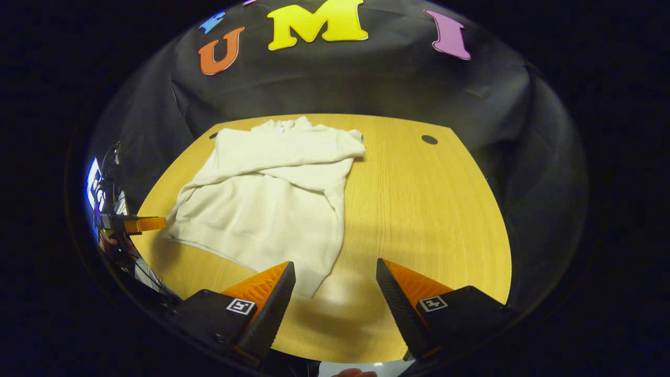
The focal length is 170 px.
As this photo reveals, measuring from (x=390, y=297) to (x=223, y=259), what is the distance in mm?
281

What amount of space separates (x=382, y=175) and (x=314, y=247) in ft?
0.720

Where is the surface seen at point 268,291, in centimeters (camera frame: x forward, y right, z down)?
(8.9, -4.6, 7.6)

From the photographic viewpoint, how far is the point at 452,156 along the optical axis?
394 millimetres

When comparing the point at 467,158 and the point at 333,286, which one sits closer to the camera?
the point at 333,286

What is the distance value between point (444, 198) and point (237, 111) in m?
0.892

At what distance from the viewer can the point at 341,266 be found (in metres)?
0.228

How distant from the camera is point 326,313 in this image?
177 mm

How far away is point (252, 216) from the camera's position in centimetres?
28.2

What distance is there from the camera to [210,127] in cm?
71.2

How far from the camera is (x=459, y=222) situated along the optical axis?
257mm

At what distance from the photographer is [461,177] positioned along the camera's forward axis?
1.105 feet

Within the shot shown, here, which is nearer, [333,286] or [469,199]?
[333,286]

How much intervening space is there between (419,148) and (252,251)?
19.17 inches

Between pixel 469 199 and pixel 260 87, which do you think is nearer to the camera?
pixel 469 199

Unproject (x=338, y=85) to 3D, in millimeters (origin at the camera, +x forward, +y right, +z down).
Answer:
(483, 11, -432)

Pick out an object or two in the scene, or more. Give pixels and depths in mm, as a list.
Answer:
- table [429, 209]: 284 mm

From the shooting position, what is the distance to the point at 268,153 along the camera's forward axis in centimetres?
39.3
